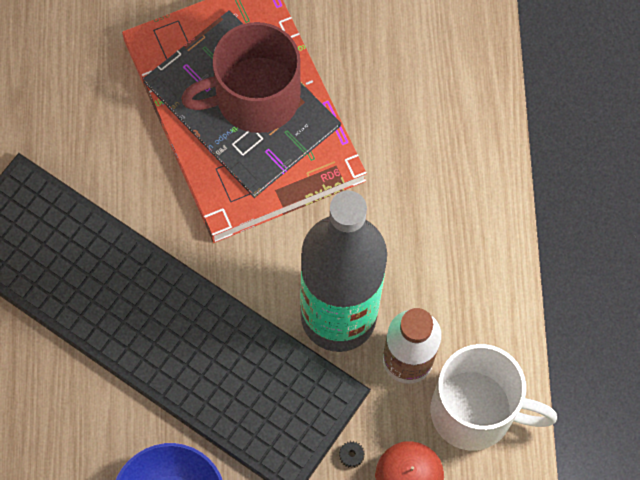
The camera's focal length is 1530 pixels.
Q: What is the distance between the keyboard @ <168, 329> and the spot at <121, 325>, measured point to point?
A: approximately 0.05 meters
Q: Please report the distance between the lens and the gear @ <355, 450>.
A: approximately 1.47 meters
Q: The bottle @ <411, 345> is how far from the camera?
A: approximately 1.41 meters
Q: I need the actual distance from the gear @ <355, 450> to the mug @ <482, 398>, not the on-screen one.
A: approximately 0.14 meters
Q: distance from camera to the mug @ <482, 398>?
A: approximately 1.50 meters
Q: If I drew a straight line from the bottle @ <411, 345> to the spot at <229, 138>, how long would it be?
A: approximately 0.30 meters
